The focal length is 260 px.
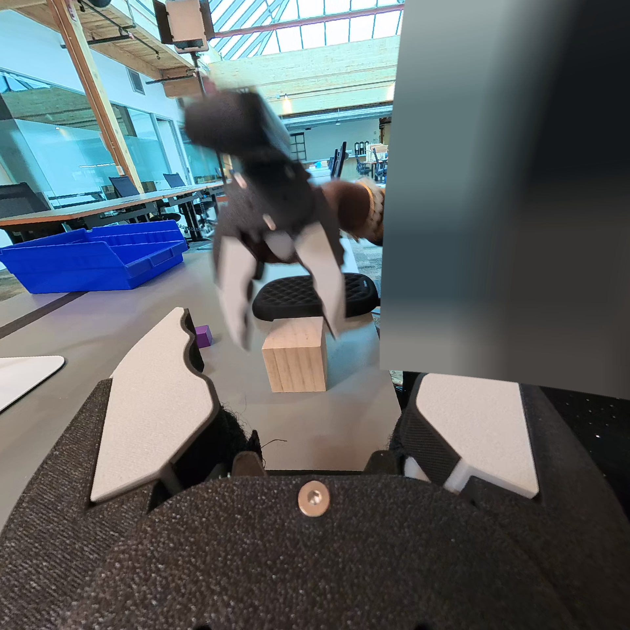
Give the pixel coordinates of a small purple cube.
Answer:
[203, 335]

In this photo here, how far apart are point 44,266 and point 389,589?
0.759m

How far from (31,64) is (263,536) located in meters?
6.754

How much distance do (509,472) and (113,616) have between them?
74 mm

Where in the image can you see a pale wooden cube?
(296,354)

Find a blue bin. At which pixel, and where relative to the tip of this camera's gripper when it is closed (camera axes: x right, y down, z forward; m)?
[92, 255], offset (-0.424, -0.104, 0.359)

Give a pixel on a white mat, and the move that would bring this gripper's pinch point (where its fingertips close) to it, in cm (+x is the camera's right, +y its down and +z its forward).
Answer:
(27,371), offset (-34.0, 7.6, 16.9)

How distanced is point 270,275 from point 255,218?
12.65 inches

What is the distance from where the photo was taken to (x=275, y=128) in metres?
0.168

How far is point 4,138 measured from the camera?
3.872 m

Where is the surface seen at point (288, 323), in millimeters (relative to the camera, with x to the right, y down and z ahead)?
(-25, 8, 254)

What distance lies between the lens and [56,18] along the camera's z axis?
10.094 ft

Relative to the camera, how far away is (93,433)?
6.6 cm

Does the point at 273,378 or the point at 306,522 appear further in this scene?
the point at 273,378

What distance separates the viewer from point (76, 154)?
14.991 feet

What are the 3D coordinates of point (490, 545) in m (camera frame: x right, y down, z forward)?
(0.029, 0.038, 0.044)

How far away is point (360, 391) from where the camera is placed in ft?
0.779

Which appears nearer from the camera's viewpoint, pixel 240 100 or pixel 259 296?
pixel 240 100

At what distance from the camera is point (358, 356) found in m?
0.279

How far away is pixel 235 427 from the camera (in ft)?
0.702

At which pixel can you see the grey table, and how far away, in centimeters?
[102,327], 40.3 centimeters

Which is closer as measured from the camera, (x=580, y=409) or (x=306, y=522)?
(x=306, y=522)
